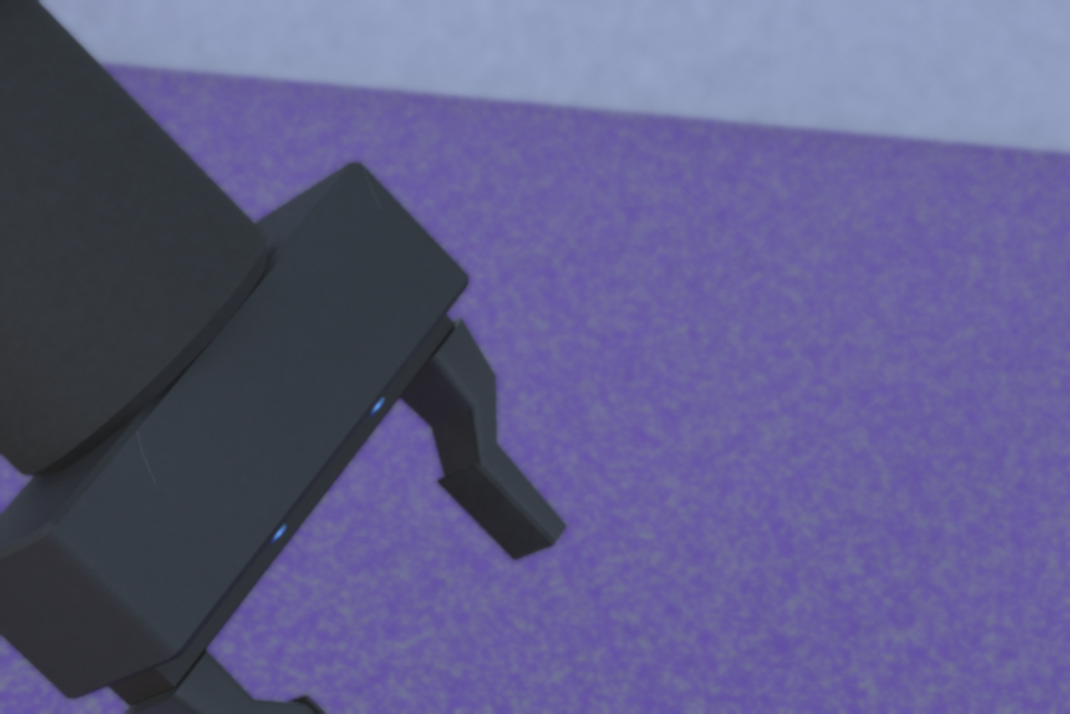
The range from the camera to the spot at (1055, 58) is 3.1 m.
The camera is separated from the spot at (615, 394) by 2.6 m.
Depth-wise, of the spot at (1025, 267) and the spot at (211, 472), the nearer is the spot at (211, 472).
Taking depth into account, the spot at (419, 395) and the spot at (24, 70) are 0.1 m apart.
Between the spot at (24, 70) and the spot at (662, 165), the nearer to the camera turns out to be the spot at (24, 70).
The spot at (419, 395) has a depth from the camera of 0.6 m.
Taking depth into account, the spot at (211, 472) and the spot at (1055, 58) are 2.7 m apart.
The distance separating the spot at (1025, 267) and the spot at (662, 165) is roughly 0.4 m.
